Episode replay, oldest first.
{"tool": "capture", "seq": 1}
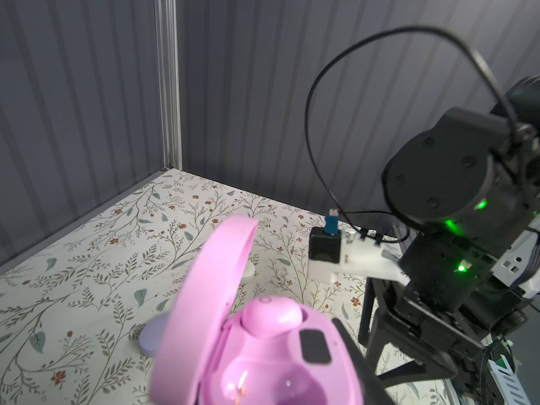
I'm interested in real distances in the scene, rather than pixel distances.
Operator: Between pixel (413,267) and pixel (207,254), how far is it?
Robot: The distance is about 0.186 m.
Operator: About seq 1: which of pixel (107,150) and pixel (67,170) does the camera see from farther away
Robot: Pixel (107,150) is further.
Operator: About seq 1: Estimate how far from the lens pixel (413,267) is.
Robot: 0.189 m, roughly.
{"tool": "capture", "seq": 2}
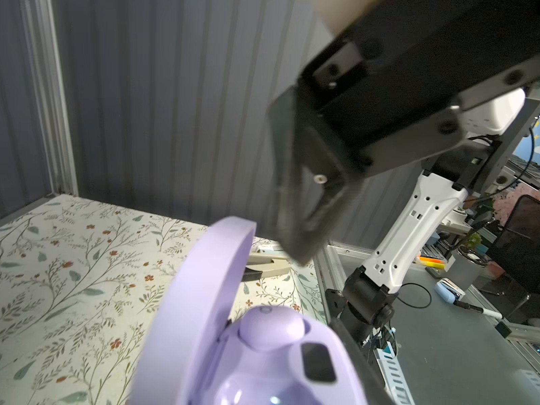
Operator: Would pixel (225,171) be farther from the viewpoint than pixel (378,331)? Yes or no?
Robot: Yes
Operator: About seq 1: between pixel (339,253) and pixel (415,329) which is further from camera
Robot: Pixel (339,253) is farther.
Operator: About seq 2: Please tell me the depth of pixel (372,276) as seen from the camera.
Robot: The camera is 0.396 m from pixel (372,276).
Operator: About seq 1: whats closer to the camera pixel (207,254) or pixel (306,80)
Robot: That would be pixel (207,254).
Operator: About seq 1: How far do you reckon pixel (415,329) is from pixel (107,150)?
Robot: Around 0.642 m.
